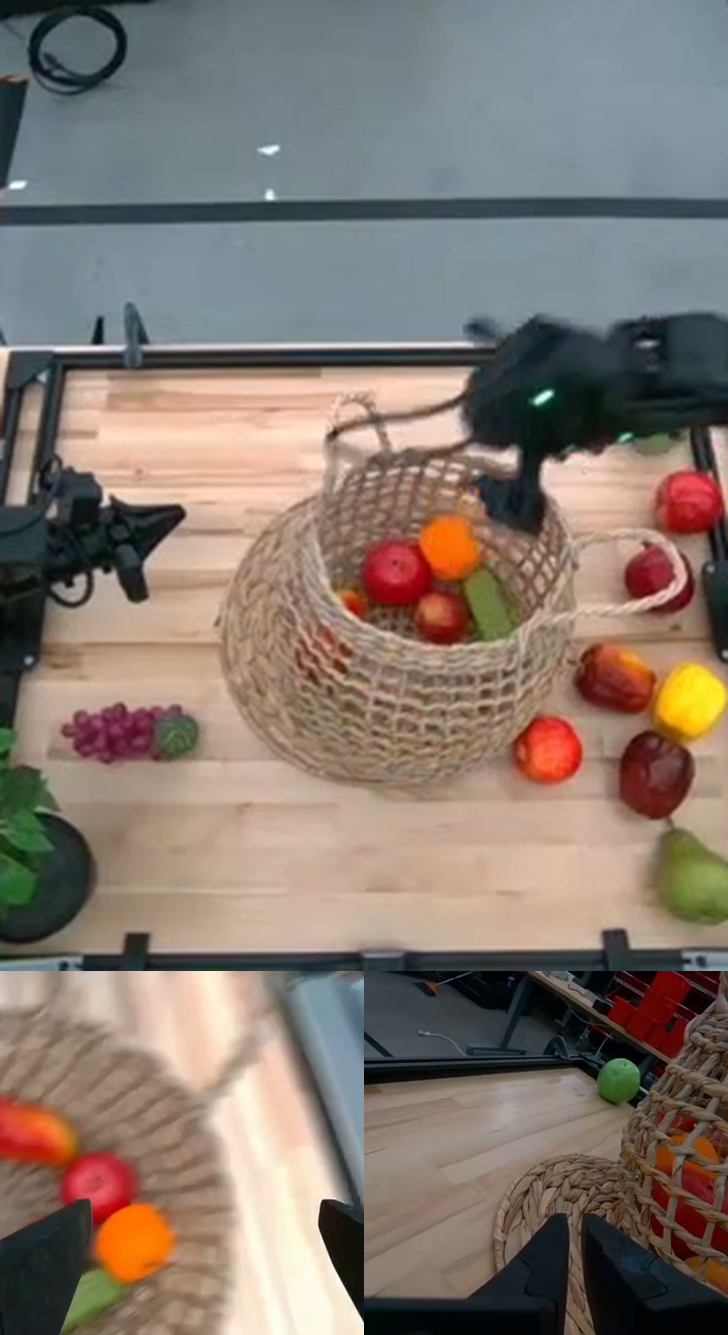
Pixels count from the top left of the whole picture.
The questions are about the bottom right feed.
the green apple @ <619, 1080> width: 80 mm.
